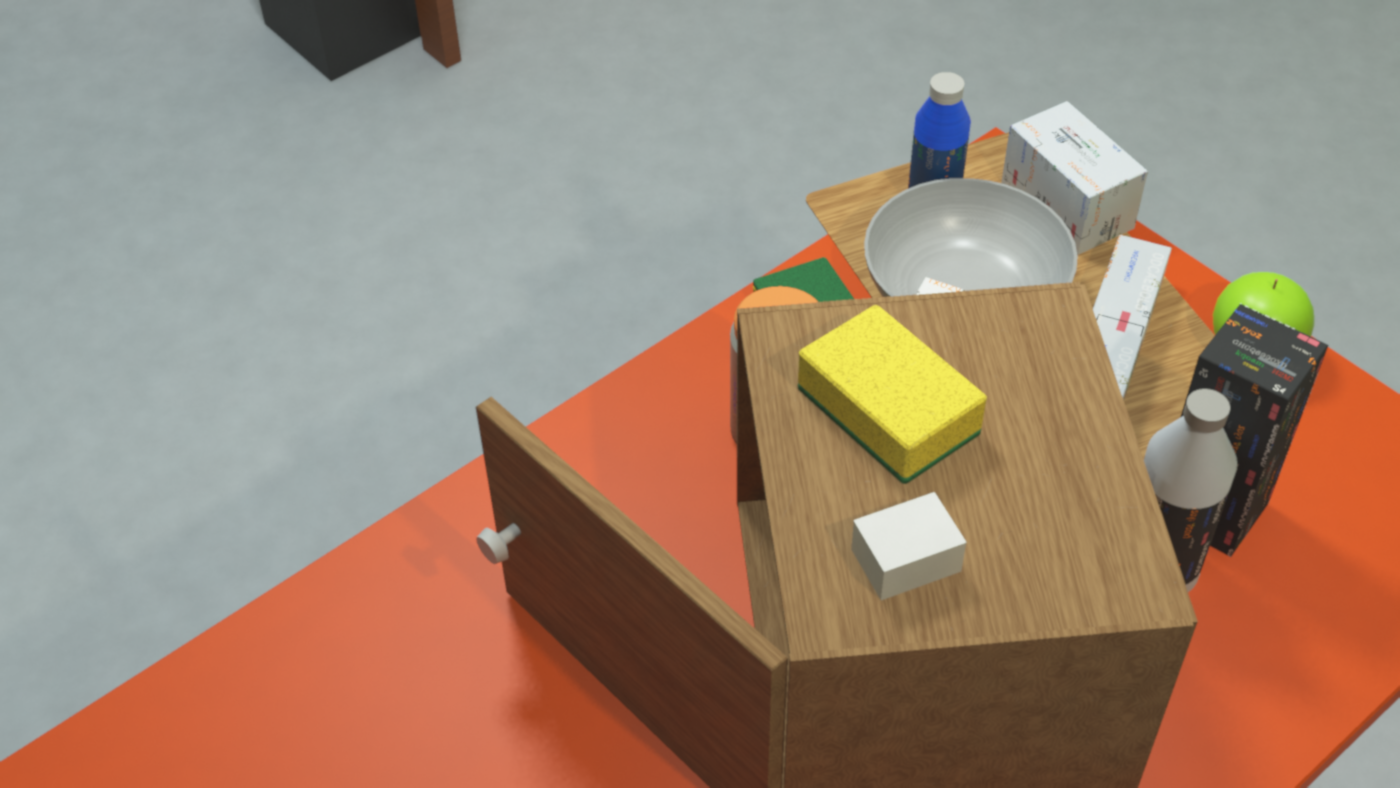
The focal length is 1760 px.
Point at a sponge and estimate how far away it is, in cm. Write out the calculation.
Location: (891, 393)
Opposite edges: (827, 334), (956, 450)
Size in the image = sqrt((956 - 827)^2 + (450 - 334)^2) = 173 px
Actual size ≈ 11.8 cm
Distance from the camera = focal length * actual size / size in the image = 1760 * 11.8 / 173 = 120.0 cm
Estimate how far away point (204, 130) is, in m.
3.20
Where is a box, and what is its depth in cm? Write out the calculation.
Location: (1075, 174)
Opposite edges: (1017, 123), (1130, 229)
Size in the image = sqrt((1130 - 1017)^2 + (229 - 123)^2) = 155 px
Actual size ≈ 14.4 cm
Distance from the camera = focal length * actual size / size in the image = 1760 * 14.4 / 155 = 163.5 cm
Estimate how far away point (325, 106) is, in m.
3.24
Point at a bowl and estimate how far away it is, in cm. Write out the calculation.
Location: (967, 239)
Opposite edges: (865, 241), (1066, 226)
Size in the image = sqrt((1066 - 865)^2 + (241 - 226)^2) = 202 px
Actual size ≈ 18.1 cm
Distance from the camera = focal length * actual size / size in the image = 1760 * 18.1 / 202 = 157.7 cm
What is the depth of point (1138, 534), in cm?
113.6
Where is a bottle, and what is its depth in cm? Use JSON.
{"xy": [1192, 477], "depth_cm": 127.1}
